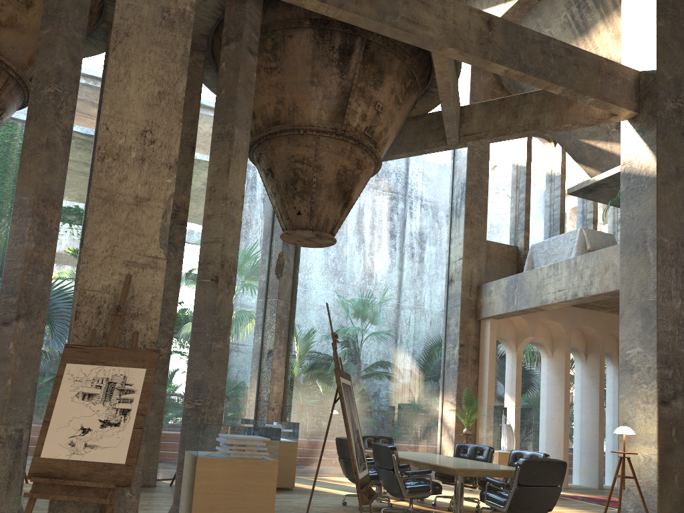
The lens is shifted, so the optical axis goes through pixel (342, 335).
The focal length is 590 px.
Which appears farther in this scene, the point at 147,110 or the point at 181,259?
the point at 181,259

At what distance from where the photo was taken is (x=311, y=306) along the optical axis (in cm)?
5134

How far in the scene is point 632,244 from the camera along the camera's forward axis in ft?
26.8

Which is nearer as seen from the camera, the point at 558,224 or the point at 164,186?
the point at 164,186

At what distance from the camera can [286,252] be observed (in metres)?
11.0

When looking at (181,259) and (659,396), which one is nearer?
(659,396)

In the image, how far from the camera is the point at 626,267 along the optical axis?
8.22 m

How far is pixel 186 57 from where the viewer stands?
5.02 meters

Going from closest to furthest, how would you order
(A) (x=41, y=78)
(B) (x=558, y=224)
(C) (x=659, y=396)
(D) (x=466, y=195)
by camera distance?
(A) (x=41, y=78)
(C) (x=659, y=396)
(D) (x=466, y=195)
(B) (x=558, y=224)

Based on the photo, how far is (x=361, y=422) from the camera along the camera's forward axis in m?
46.9

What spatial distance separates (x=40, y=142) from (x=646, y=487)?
8086mm

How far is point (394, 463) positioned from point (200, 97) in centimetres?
600

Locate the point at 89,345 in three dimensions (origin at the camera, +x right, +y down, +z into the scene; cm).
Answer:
(-180, 7, 417)

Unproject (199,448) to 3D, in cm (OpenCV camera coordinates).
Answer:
(-1241, 980, 5108)

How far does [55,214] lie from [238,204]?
6.15 feet

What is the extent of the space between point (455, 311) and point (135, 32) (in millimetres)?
8589

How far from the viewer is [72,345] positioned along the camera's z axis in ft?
13.7

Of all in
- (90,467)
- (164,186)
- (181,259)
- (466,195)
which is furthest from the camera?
(466,195)

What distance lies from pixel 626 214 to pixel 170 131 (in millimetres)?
6463

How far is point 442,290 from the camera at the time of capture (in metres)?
57.3

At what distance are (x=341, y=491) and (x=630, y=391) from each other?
4390 millimetres

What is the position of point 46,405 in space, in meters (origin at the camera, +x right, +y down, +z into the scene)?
(-18.27, 4.28, 36.28)

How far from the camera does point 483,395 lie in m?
11.8
